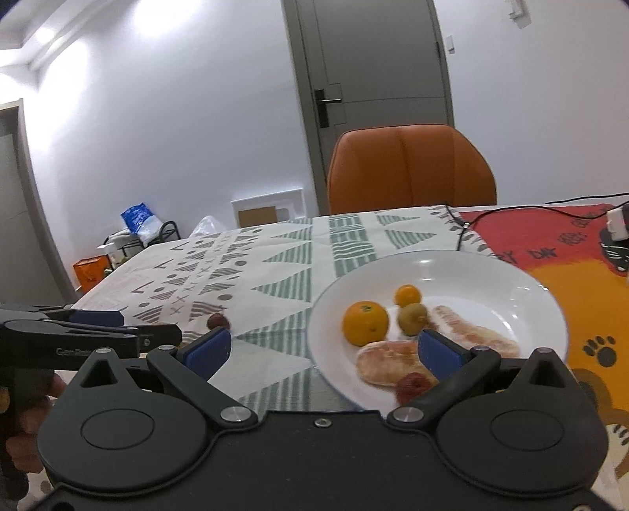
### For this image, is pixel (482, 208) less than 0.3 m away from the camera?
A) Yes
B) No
B) No

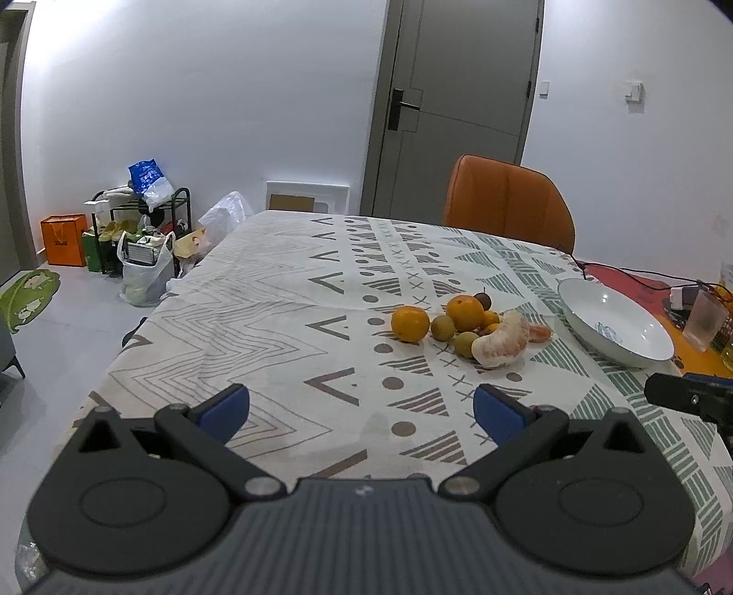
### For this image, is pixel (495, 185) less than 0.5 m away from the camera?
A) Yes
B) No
B) No

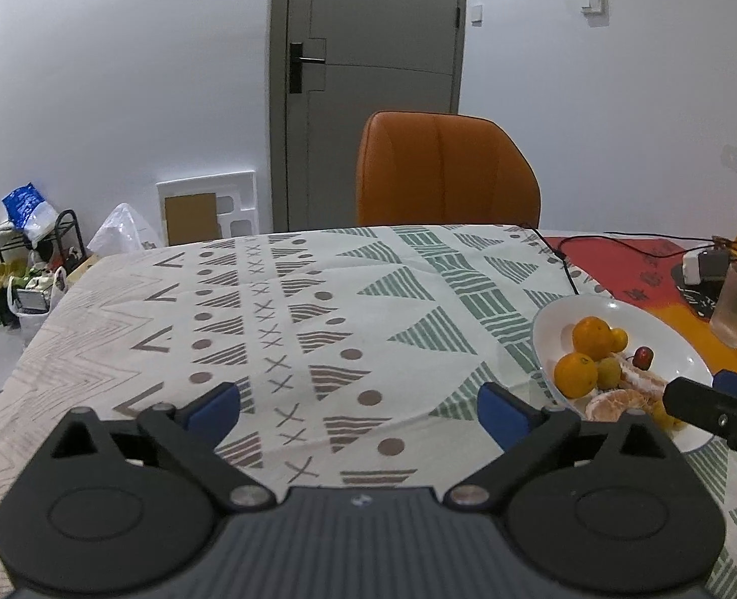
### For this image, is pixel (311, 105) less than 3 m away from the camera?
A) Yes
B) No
A) Yes

